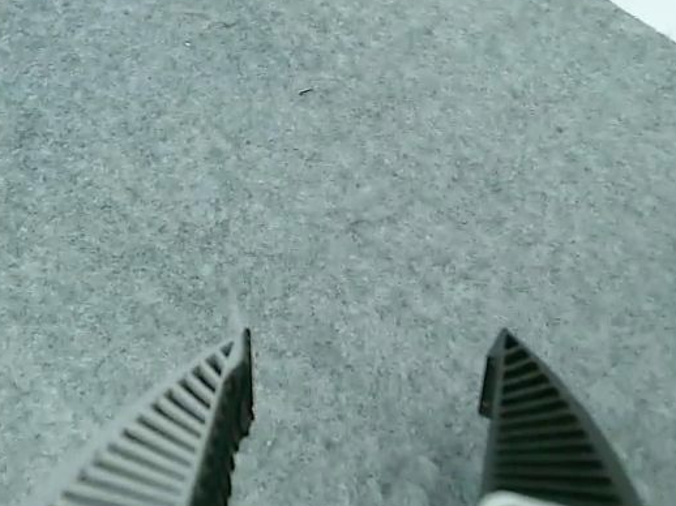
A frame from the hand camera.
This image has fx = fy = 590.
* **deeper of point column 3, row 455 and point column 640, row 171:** Point column 640, row 171.
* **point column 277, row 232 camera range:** 25.9 cm.
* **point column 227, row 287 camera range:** 25.0 cm.
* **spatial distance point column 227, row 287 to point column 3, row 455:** 10.6 cm.
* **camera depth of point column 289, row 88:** 28.2 cm.
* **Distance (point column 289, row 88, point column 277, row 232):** 7.4 cm.
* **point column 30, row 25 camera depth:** 27.9 cm.
